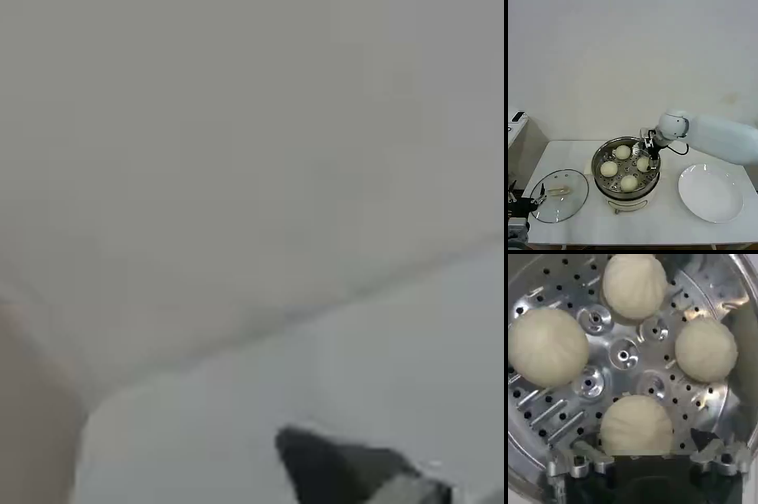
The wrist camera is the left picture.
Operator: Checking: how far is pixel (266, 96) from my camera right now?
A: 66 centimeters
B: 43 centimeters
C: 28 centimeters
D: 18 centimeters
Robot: A
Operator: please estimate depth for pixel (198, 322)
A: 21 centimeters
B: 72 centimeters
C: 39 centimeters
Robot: B
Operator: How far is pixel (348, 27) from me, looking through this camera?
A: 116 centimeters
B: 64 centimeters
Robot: B
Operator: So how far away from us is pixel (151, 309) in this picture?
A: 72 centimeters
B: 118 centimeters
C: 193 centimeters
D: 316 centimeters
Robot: A
